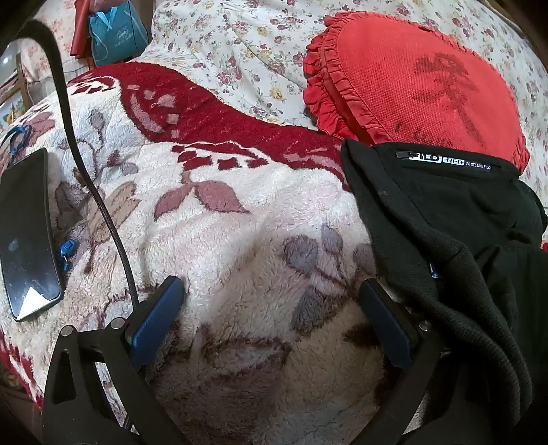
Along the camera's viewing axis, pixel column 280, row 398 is 68mm out.
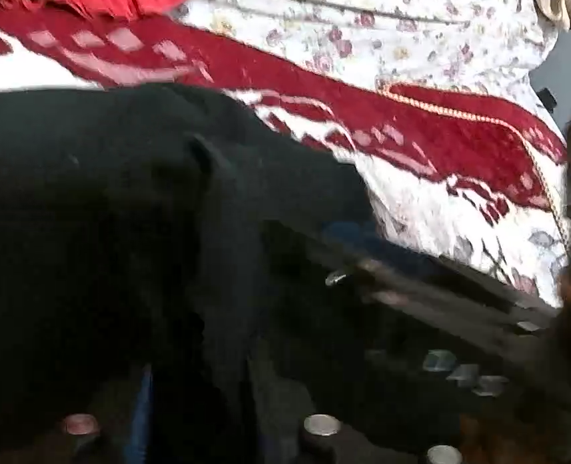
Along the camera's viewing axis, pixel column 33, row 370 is 91mm out.
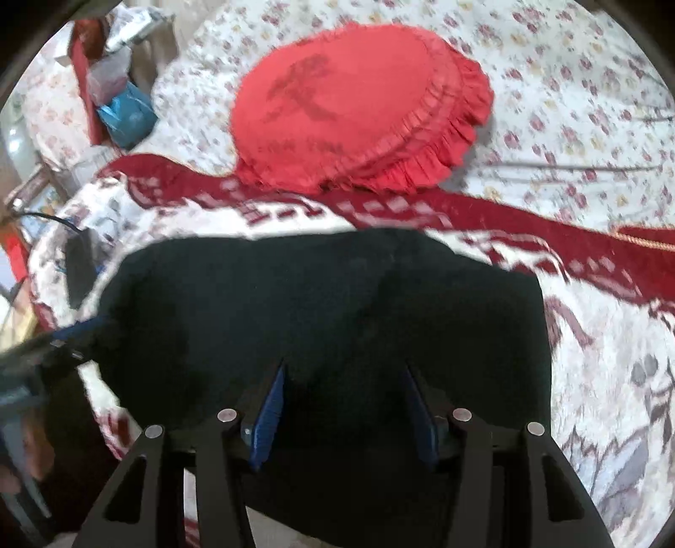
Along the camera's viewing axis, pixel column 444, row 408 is 78mm out.
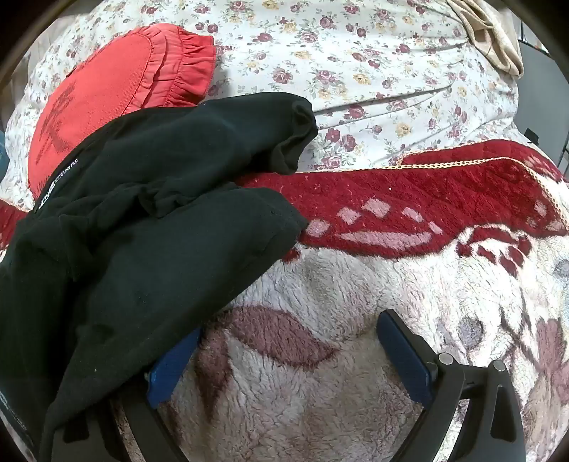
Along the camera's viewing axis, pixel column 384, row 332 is 94mm out.
